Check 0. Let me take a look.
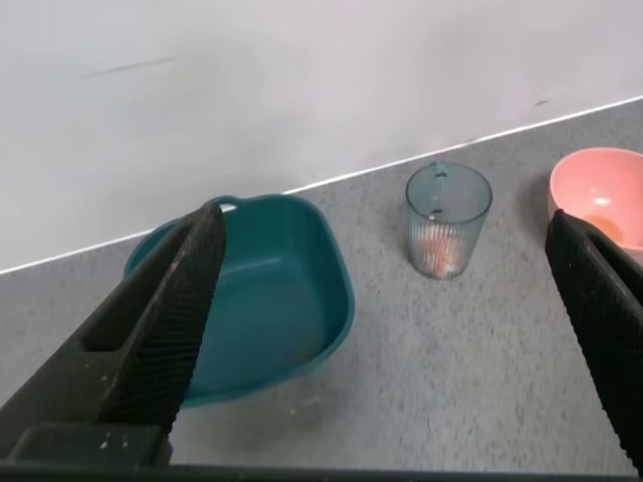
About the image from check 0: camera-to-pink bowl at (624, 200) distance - 480 mm.
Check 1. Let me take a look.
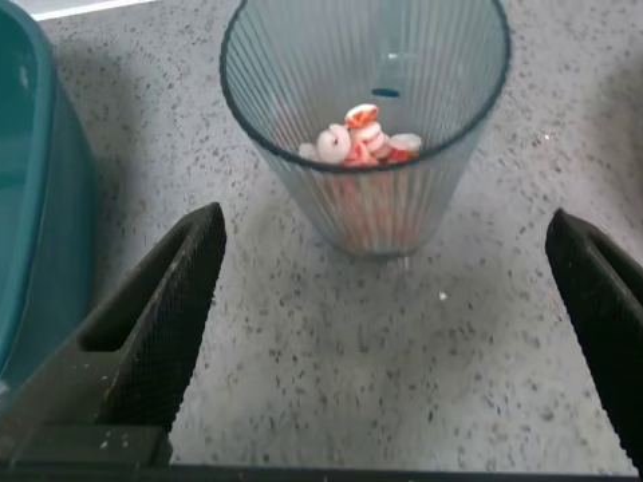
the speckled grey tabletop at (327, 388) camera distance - 194 mm.
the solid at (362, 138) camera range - 202 mm.
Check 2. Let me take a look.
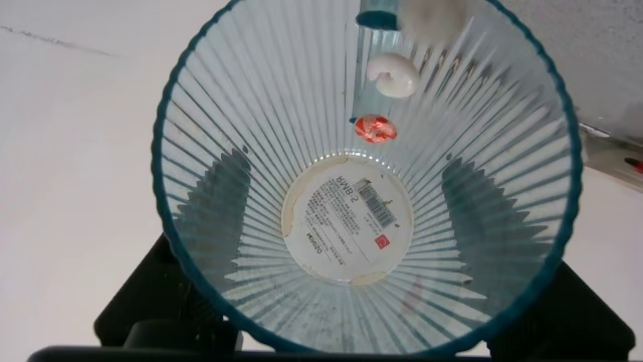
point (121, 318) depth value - 67 mm.
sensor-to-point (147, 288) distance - 71 mm.
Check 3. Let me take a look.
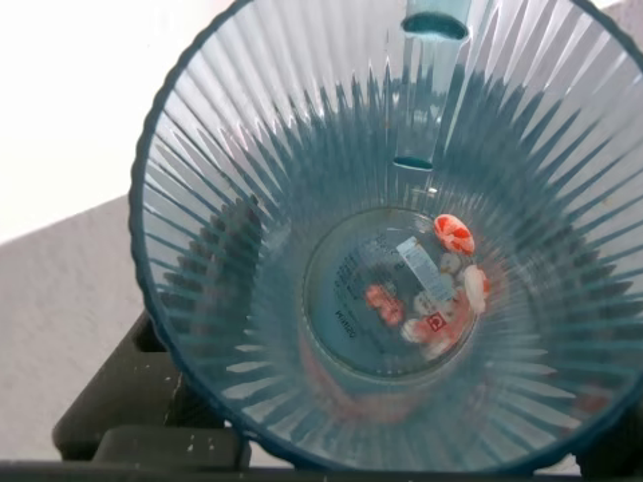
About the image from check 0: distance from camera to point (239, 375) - 439 mm.
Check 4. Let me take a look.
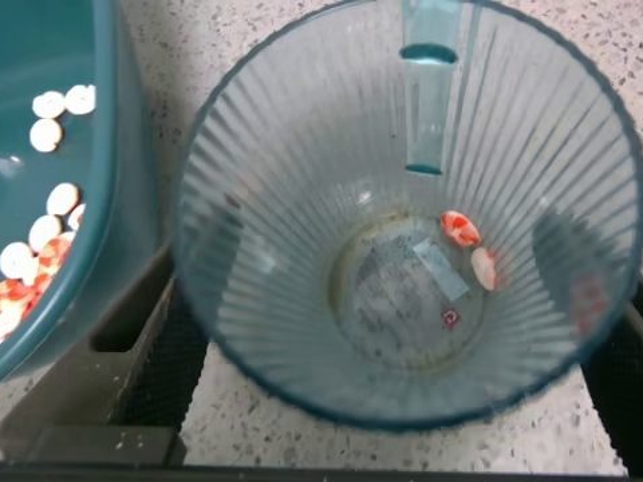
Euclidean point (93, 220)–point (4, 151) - 160 mm.
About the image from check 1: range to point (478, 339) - 190 mm.
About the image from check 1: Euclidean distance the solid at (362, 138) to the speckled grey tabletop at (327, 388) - 116 mm.
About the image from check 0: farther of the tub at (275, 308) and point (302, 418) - The tub at (275, 308).
